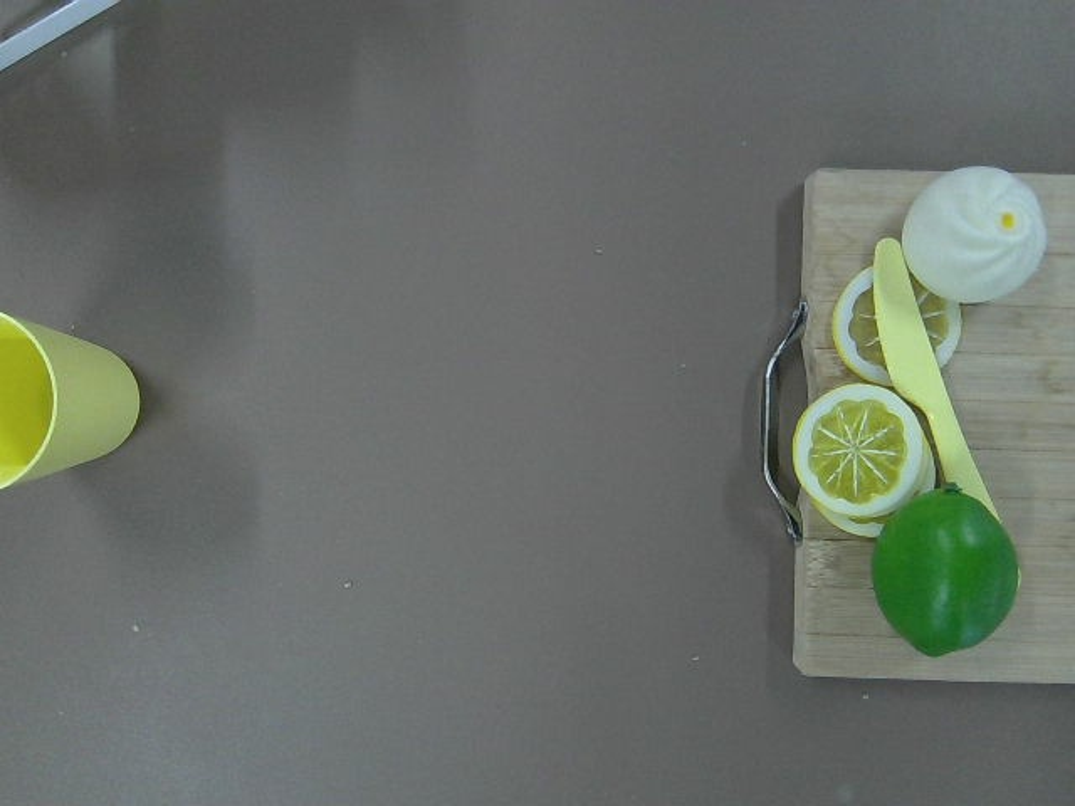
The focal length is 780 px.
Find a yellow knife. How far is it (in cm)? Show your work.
Location: (911, 346)
Edge pixels: (900, 394), (942, 378)
Size in pixels = sqrt((942 - 900)^2 + (394 - 378)^2) = 45 px
Real size ≈ 2.0 cm
Depth = focal length * real size / size in pixels = 780 * 2.0 / 45 = 34.7 cm
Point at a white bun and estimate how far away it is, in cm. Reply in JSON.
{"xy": [975, 232], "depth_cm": 32.4}
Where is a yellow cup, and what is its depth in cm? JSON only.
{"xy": [59, 403], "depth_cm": 31.1}
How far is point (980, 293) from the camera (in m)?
0.337
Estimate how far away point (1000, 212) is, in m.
0.323
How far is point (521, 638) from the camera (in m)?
0.383
